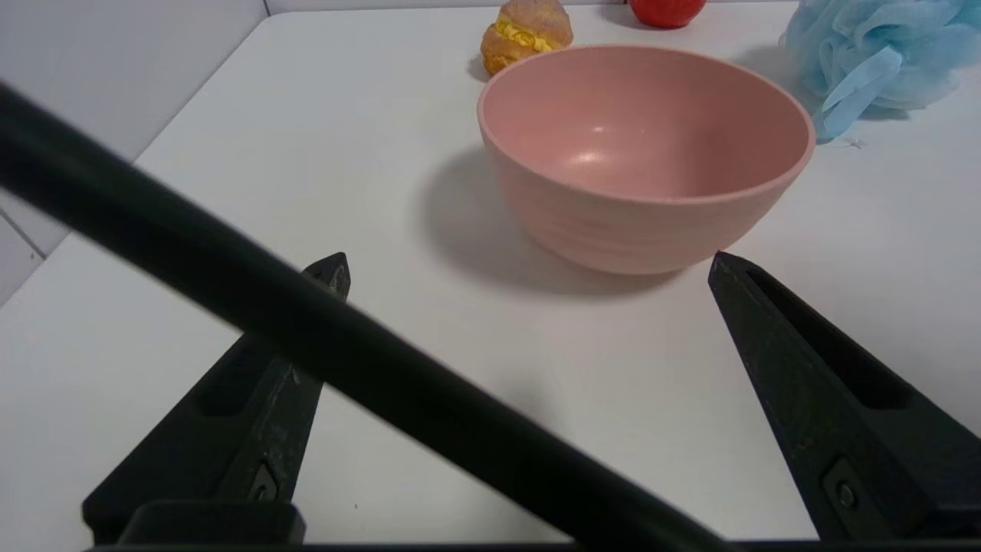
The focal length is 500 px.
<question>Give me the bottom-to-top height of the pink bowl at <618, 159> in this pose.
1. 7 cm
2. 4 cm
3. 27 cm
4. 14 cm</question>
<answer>1.</answer>
